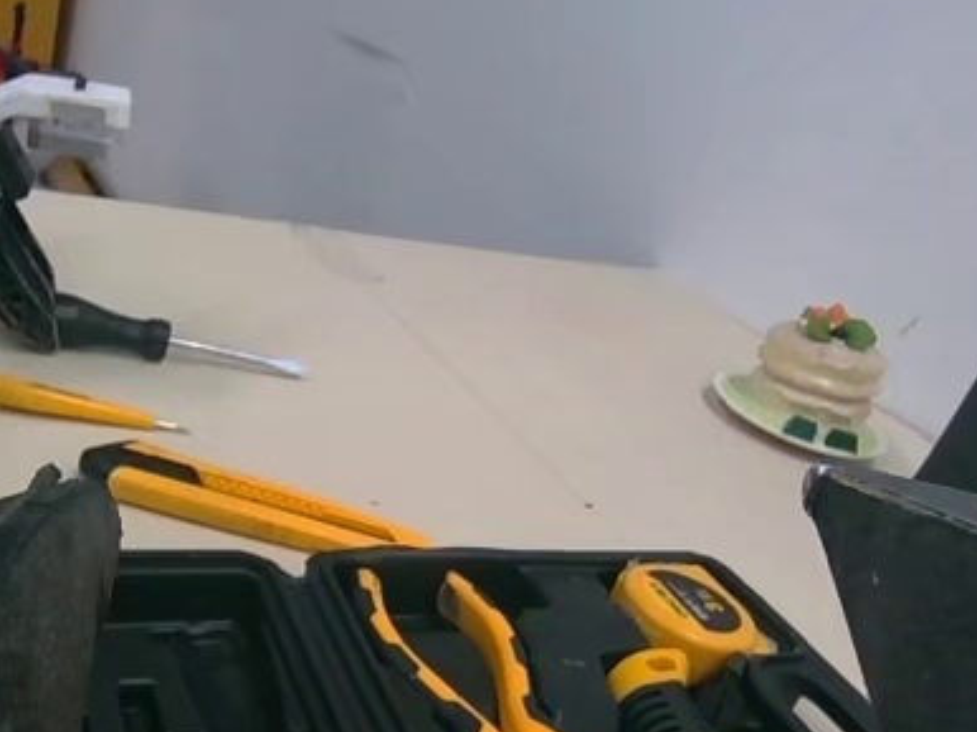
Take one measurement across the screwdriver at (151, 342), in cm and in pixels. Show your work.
Physical size ~ 11.7 cm
Edge pixels: (56, 318), (279, 376)
Size in pixels = sqrt((279 - 56)**2 + (376 - 318)**2) = 230 px
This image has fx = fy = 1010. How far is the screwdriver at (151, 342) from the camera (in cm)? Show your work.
Depth = focal length * physical size / size in pixels = 1010 * 11.7 / 230 = 51.4 cm
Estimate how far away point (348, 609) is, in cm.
31.6
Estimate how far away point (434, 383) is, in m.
0.590
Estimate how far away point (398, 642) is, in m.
0.313
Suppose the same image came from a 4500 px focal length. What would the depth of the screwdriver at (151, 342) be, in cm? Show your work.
Depth = focal length * physical size / size in pixels = 4500 * 11.7 / 230 = 228.9 cm
